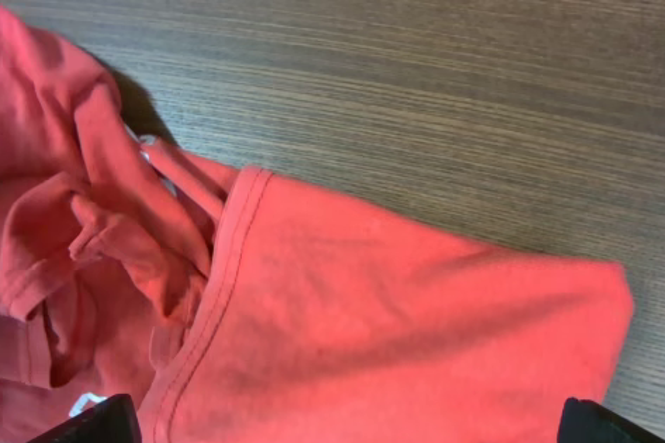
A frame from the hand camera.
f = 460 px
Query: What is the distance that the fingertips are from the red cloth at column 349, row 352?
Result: 14.0 cm
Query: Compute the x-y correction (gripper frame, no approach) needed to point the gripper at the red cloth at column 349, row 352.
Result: left 0.5 cm, down 7.3 cm
